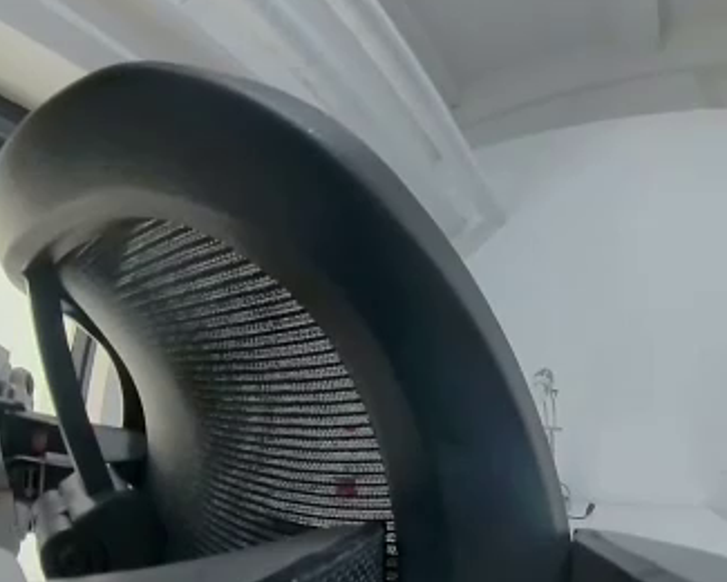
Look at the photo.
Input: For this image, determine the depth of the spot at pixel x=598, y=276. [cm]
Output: Roughly 100.3 cm.
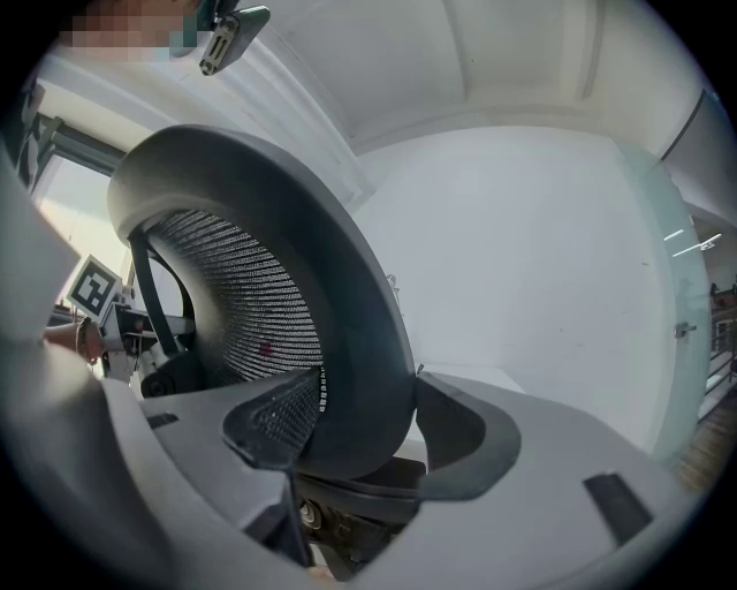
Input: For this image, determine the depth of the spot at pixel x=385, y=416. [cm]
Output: Roughly 9.2 cm.
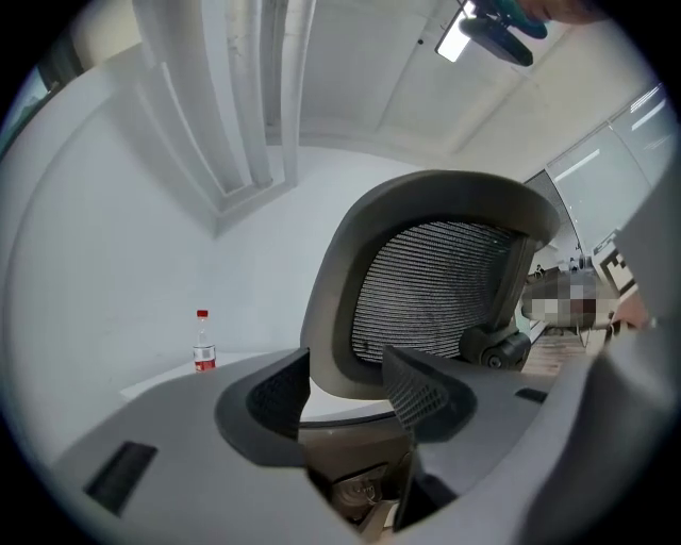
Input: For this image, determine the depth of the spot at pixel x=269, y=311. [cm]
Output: Roughly 83.4 cm.
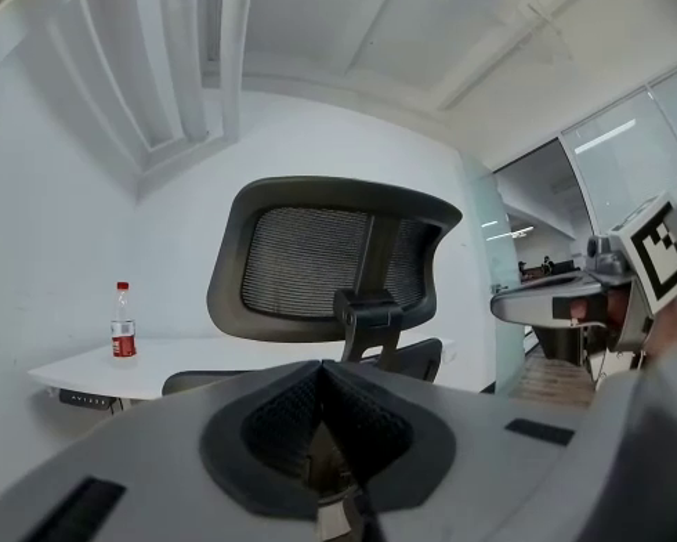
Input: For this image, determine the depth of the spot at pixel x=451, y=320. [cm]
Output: Roughly 145.6 cm.
